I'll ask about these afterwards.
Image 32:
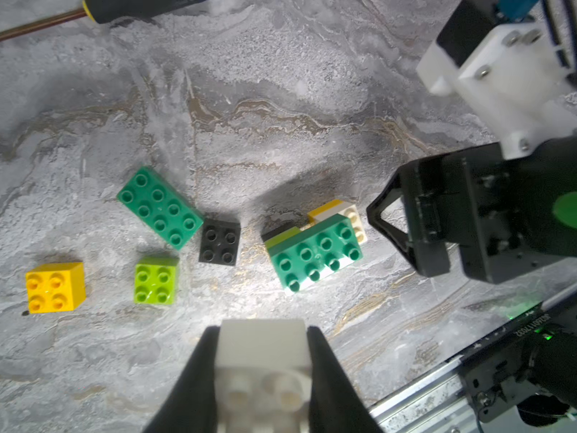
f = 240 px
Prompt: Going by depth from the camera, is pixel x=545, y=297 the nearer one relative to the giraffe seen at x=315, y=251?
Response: No

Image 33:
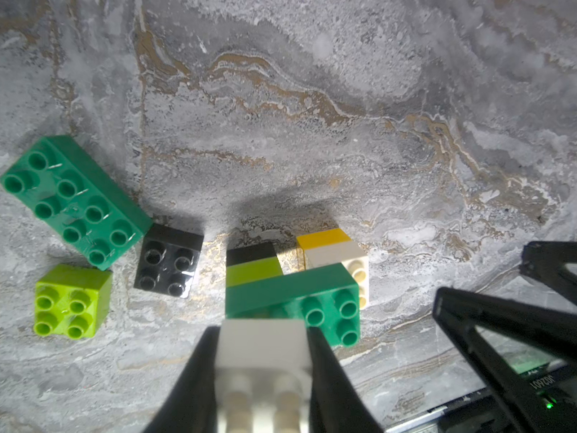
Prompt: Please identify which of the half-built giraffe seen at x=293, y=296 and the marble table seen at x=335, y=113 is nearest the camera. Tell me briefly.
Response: Should be the half-built giraffe.

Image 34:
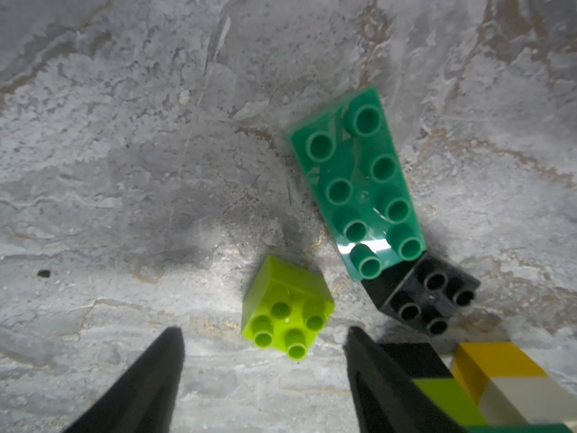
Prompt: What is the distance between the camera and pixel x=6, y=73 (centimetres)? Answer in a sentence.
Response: I'd estimate 7.7 cm.

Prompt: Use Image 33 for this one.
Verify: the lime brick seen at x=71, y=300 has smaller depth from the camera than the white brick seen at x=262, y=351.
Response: No

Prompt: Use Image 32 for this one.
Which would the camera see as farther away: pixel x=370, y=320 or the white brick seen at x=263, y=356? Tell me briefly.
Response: pixel x=370, y=320

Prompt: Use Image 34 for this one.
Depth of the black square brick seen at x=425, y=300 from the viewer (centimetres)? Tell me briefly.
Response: Around 11.2 cm.

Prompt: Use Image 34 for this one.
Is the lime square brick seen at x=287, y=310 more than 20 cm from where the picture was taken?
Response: No

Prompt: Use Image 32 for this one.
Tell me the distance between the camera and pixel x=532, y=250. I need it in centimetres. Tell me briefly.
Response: Maybe 14.0 cm.

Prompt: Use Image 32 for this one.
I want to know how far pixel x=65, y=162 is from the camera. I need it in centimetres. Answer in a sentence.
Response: It's about 18.1 cm away.

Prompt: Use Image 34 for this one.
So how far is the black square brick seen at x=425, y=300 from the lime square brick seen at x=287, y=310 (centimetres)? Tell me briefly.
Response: Straight line: 6.0 cm.

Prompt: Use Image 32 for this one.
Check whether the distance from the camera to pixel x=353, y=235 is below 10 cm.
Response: No

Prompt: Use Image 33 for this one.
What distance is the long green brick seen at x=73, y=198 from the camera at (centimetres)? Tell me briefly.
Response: Looks like 11.3 cm.

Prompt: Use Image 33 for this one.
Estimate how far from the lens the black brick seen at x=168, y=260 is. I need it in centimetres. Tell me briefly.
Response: Maybe 13.4 cm.

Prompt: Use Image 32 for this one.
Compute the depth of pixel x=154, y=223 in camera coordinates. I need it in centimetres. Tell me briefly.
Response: About 18.5 cm.

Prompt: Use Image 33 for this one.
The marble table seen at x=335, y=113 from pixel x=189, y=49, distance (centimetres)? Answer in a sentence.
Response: I get 8.7 cm.

